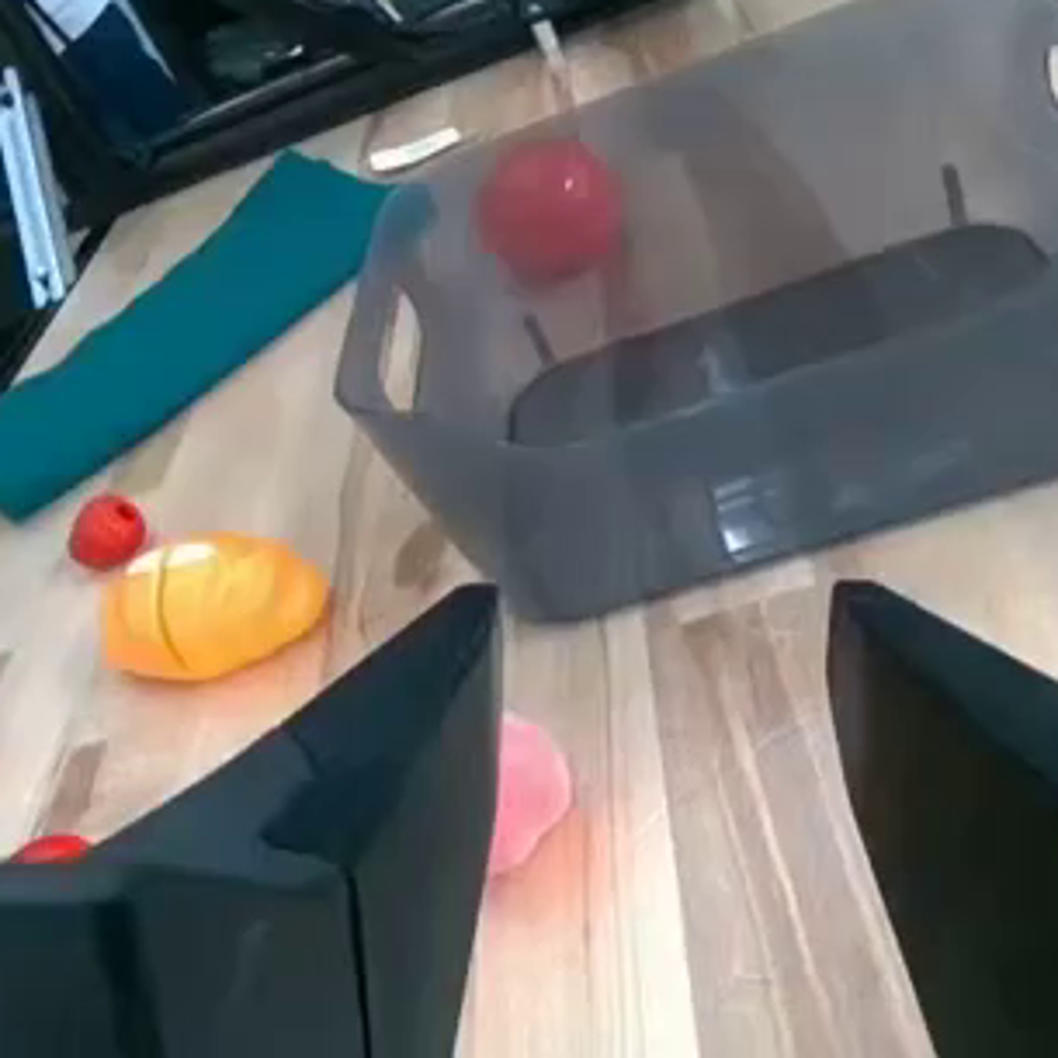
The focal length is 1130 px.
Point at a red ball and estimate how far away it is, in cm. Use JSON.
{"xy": [546, 202], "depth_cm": 37.1}
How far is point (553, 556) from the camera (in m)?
0.285
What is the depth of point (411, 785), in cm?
7.0
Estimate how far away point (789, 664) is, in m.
0.260
